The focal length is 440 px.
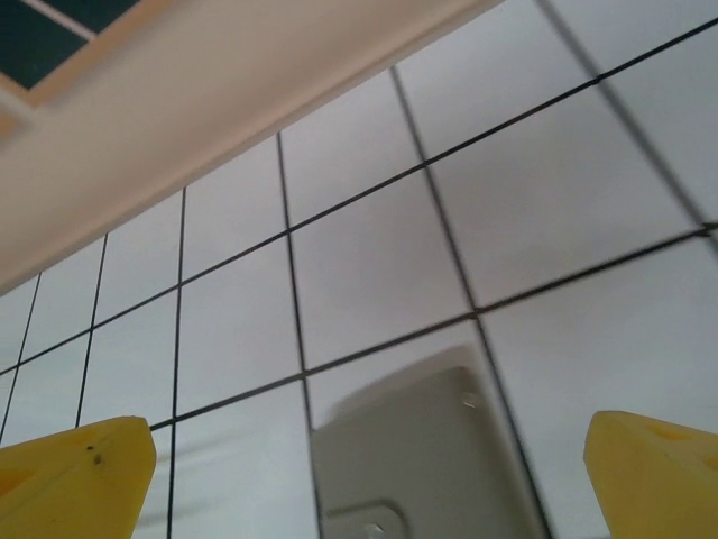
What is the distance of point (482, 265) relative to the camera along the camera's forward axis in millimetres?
221

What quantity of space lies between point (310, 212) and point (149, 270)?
154 mm

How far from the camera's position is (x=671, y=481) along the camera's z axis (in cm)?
6.9

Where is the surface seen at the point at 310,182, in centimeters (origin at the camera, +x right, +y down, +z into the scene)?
(-3.3, -6.3, 30.5)

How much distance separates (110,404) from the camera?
31.4 centimetres

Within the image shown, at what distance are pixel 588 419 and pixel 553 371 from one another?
0.073 feet

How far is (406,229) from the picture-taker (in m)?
0.251

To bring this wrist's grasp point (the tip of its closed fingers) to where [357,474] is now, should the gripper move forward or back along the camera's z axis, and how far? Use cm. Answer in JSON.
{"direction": "forward", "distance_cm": 10.4}

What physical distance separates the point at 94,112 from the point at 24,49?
0.055 metres

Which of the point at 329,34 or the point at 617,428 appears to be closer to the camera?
the point at 617,428

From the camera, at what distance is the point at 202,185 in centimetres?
36.6

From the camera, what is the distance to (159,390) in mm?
296

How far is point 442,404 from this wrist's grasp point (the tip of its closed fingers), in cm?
10.5

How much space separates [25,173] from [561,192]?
16.68 inches

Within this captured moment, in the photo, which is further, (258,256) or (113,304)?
(113,304)

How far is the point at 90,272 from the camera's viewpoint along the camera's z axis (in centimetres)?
39.8

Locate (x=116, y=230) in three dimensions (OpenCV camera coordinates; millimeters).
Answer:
(-223, -40, 404)

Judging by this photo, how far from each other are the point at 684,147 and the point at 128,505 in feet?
0.800

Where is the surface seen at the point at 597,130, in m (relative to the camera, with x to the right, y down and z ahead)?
(0.120, -0.072, 0.220)

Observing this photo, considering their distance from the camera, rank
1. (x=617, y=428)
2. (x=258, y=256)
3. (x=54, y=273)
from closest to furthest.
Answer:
(x=617, y=428) < (x=258, y=256) < (x=54, y=273)

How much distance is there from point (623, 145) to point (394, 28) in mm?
184

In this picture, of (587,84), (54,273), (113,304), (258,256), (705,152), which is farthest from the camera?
(54,273)

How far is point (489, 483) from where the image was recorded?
0.172 meters

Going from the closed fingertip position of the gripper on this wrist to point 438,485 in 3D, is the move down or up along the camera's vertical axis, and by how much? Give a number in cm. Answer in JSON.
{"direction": "down", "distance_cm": 5.1}

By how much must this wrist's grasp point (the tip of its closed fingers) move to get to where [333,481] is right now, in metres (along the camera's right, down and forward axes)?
(-0.013, 0.060, 0.109)

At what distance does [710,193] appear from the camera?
185 mm

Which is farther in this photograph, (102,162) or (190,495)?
(102,162)
